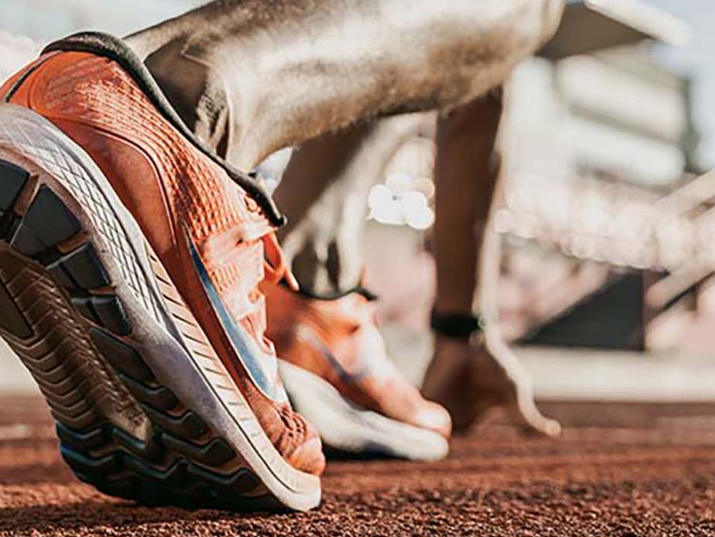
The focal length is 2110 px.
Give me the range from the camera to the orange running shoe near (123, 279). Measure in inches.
about 39.8 inches
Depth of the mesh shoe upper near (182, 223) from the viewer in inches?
about 41.9 inches
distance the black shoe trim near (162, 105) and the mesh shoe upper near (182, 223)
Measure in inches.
about 2.4 inches
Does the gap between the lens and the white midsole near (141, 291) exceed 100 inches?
no
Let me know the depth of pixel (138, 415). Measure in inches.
about 42.1 inches
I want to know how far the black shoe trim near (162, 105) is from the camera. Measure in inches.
about 41.9 inches
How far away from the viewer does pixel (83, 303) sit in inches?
about 39.6 inches
